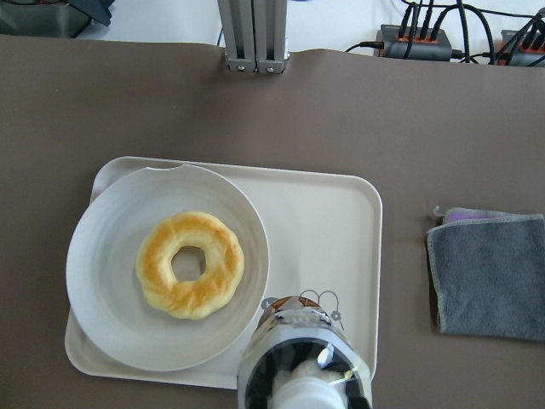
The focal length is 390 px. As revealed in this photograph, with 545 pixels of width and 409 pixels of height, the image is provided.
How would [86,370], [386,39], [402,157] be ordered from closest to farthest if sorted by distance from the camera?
[86,370]
[402,157]
[386,39]

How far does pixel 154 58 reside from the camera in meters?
0.460

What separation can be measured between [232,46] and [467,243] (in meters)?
0.319

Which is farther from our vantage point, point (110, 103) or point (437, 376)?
point (110, 103)

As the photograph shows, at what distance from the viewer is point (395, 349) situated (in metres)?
0.398

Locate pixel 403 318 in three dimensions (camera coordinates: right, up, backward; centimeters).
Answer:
(13.3, -11.8, -40.4)

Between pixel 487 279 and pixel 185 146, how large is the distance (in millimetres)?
350

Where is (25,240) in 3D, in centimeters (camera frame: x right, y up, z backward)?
(-26.5, -4.0, -42.0)

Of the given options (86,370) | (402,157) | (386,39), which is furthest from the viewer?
(386,39)

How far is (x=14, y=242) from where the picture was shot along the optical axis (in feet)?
1.376

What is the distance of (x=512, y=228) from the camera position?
1.353ft

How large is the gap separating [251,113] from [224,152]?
5.4 cm

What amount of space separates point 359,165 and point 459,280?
157 mm

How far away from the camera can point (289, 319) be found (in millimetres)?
223

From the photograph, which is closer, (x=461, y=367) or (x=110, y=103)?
(x=461, y=367)

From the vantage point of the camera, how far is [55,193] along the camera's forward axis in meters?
0.429

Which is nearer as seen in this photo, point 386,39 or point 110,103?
point 110,103

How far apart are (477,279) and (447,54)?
31.5 centimetres

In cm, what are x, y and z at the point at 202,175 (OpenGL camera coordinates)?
(-7.4, 2.9, -41.1)

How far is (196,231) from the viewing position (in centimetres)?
38.8

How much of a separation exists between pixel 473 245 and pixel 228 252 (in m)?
0.254

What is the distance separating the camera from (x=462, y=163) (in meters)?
0.435

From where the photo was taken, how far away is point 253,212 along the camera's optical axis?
1.306ft
